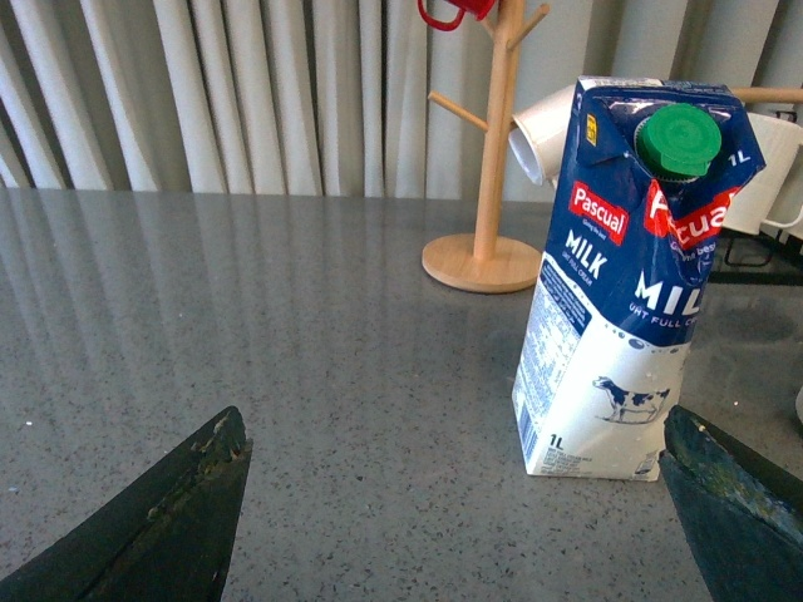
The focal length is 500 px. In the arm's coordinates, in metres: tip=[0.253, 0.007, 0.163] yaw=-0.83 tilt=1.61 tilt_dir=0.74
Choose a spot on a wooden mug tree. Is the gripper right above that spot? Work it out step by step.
Wooden mug tree: pixel (494, 162)
Where the gripper would land: below the image
Gap right in the image ~ 0.078 m
Gap up in the image ~ 0.384 m
Image right, in the arm's axes = (cos(yaw), sin(yaw)) = (cos(-0.83), sin(-0.83)) = (0.675, -0.738)
Image up, in the arm's axes = (-sin(yaw), cos(yaw)) = (0.738, 0.675)
Move = gap right * image right + gap up * image up = 0.078 * (0.675, -0.738) + 0.384 * (0.738, 0.675) = (0.336, 0.202) m
Target = tip + move = (0.253, 0.007) + (0.336, 0.202) = (0.589, 0.209) m
Length of the move = sqrt(0.336**2 + 0.202**2) = 0.392 m
Lined up (within 0.02 m)? 0.392 >= 0.02, so no
